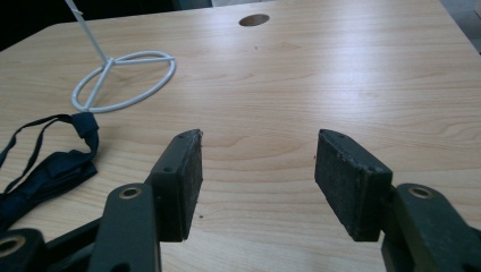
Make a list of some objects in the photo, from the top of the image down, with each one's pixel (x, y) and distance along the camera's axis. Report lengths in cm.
- white wire stand: [134, 58]; 37.0 cm
- dark blue folded umbrella: [59, 173]; 19.6 cm

